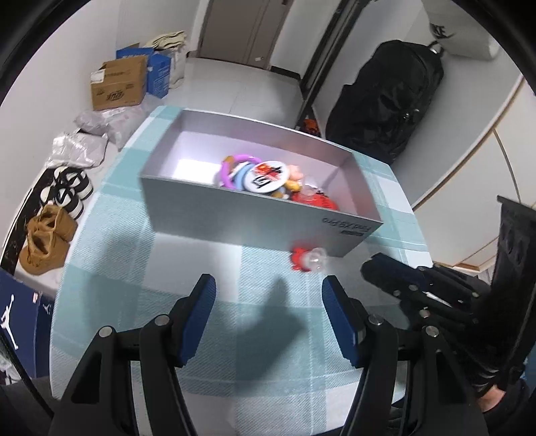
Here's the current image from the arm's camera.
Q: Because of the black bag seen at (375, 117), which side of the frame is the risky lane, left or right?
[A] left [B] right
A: B
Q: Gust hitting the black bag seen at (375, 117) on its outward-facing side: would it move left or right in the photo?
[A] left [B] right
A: A
